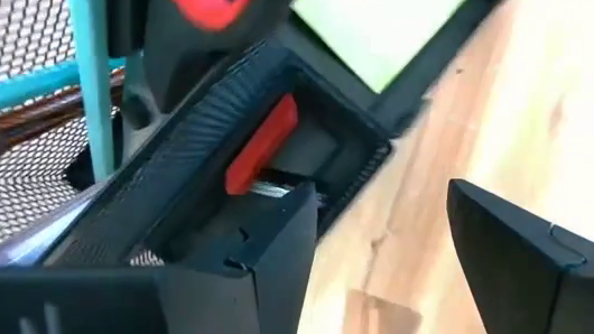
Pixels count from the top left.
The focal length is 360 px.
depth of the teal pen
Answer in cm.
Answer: 9.2
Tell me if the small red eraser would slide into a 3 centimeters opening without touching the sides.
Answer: Yes.
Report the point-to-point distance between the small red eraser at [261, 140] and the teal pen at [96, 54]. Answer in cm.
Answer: 7.9
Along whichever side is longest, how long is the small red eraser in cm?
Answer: 5.2
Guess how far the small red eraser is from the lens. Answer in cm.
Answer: 16.3
